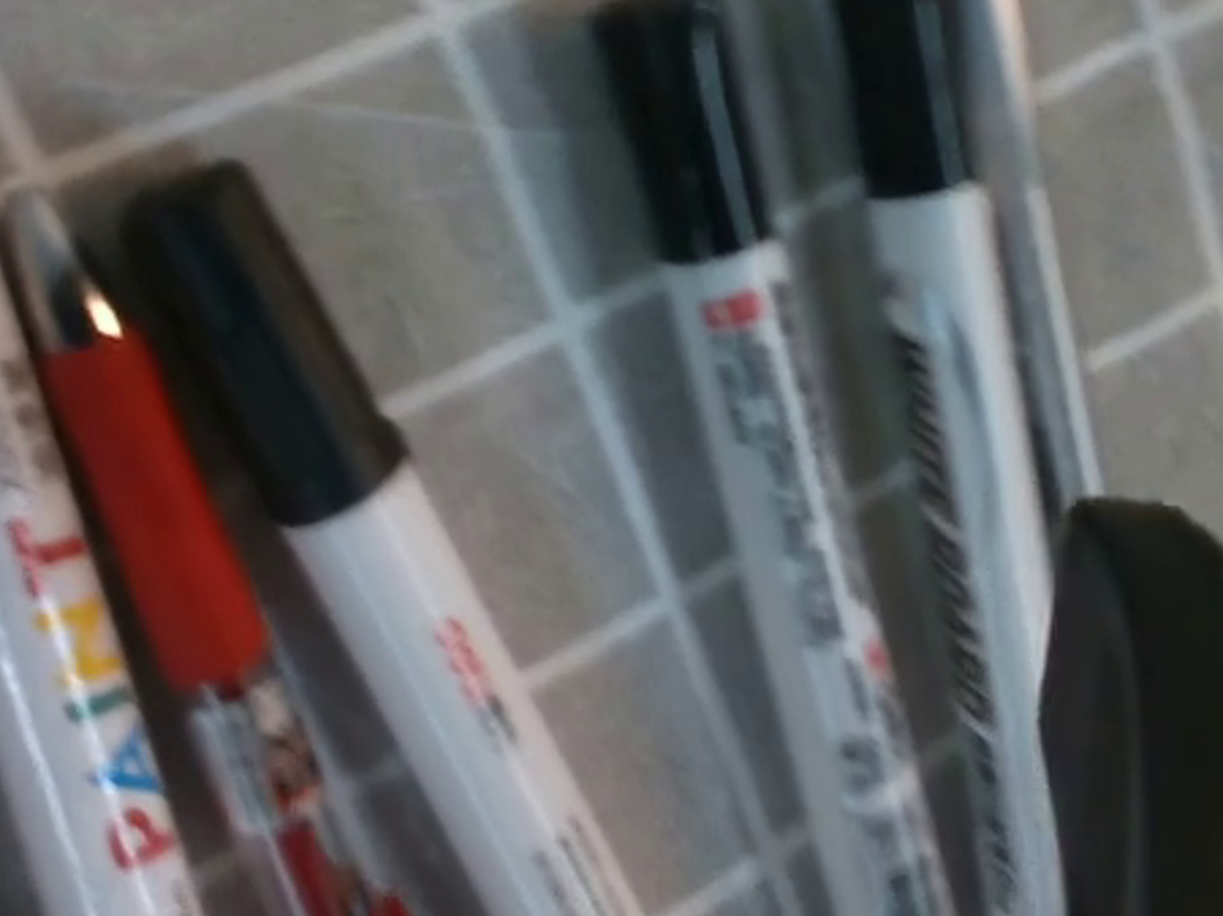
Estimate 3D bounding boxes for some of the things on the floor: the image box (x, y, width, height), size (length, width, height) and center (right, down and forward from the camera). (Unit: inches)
white marker black cap: [125, 163, 280, 364]; [1.5, 0.6, 0.6]; [-1.5, -0.5, 6.8] in

